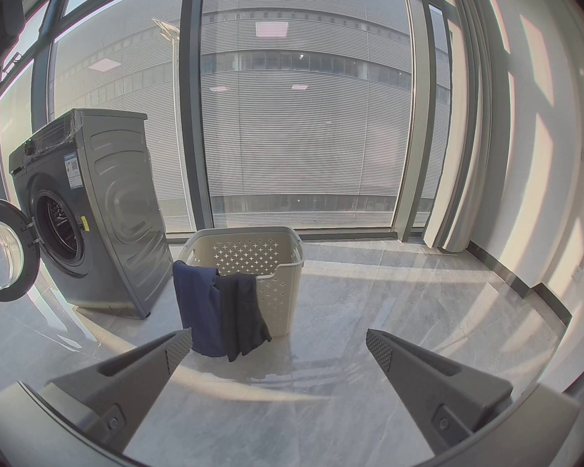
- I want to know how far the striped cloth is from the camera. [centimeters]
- not found
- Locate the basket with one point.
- 253,249
